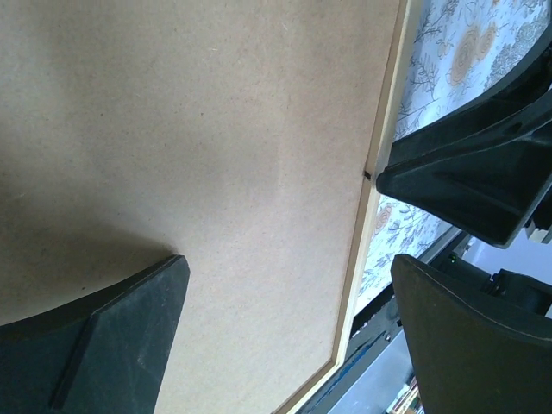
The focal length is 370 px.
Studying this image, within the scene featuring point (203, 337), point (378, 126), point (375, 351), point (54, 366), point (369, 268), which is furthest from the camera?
point (375, 351)

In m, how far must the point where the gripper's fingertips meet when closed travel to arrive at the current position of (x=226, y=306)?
0.059

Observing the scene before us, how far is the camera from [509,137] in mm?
169

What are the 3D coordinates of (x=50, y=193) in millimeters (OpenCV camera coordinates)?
(-63, -4, 107)

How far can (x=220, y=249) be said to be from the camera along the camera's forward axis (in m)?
0.167

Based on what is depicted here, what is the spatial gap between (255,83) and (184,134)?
3.5cm

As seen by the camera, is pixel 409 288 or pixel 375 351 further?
pixel 375 351

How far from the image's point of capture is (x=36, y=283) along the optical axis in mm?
116

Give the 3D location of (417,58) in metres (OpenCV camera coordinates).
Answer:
(0.089, -0.094, 0.229)

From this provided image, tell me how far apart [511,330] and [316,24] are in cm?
13.1

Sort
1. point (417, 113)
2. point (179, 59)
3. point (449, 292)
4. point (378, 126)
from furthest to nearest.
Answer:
point (417, 113) → point (378, 126) → point (179, 59) → point (449, 292)

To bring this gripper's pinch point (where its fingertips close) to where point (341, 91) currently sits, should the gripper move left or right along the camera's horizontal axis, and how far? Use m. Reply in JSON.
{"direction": "right", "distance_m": 0.026}

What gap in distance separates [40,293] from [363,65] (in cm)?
16.4

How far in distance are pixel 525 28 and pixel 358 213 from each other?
0.290 metres

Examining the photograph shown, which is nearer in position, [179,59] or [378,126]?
[179,59]

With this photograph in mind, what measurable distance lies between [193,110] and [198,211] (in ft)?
0.132

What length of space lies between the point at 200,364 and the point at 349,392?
34.9cm

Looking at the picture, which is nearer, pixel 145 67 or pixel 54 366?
pixel 54 366

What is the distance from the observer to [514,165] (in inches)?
7.14

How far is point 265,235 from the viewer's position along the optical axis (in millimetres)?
185

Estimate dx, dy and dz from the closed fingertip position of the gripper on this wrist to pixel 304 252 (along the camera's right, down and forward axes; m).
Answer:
(0.011, 0.007, 0.070)

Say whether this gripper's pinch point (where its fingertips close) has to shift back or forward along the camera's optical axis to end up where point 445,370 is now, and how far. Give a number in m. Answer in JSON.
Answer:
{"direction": "back", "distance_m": 0.055}

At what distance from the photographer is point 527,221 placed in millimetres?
182

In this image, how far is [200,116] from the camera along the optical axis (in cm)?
13.1

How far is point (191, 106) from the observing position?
12.7cm

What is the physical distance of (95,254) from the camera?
12.5 cm

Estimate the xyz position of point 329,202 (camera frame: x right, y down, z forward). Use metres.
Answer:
(0.032, -0.003, 0.215)
